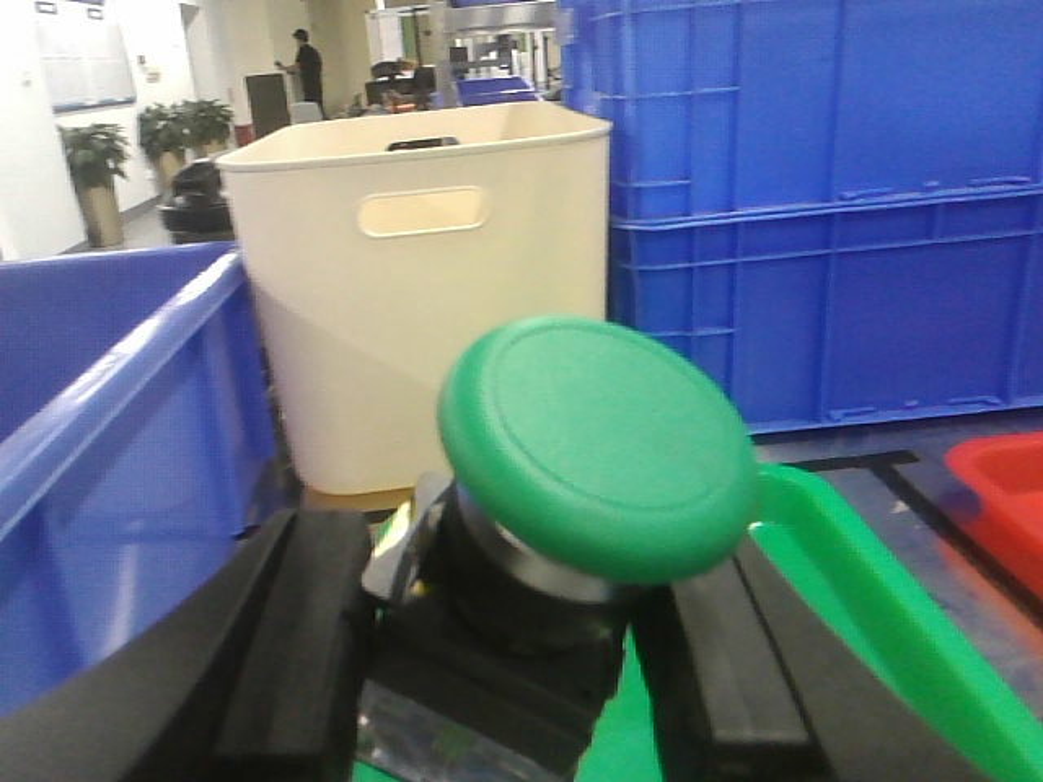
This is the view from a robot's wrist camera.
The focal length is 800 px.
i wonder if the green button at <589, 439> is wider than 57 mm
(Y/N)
N
